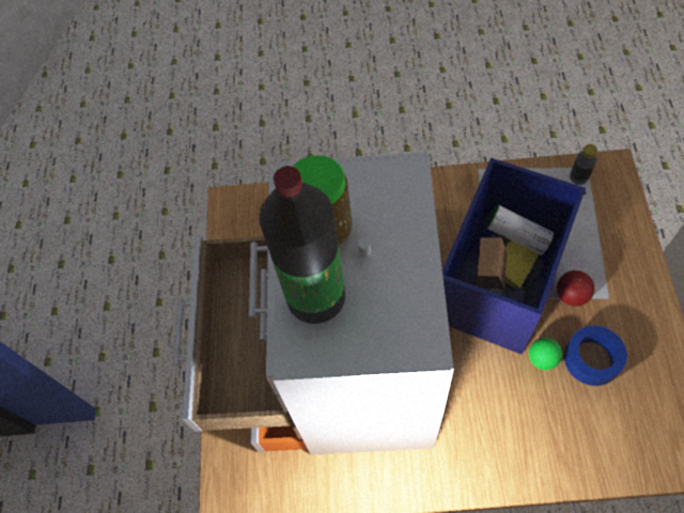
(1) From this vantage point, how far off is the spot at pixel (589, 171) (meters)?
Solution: 1.61 metres
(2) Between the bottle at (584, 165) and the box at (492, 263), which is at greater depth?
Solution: the bottle
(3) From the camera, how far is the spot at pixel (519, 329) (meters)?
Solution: 1.37 metres
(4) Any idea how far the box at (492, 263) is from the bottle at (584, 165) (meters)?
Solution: 0.42 metres
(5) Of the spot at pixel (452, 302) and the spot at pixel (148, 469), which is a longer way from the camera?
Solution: the spot at pixel (148, 469)
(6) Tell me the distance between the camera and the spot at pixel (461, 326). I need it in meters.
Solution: 1.49 metres
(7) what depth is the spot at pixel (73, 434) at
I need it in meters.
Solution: 2.38 metres
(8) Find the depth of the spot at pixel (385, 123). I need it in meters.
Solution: 2.90 metres
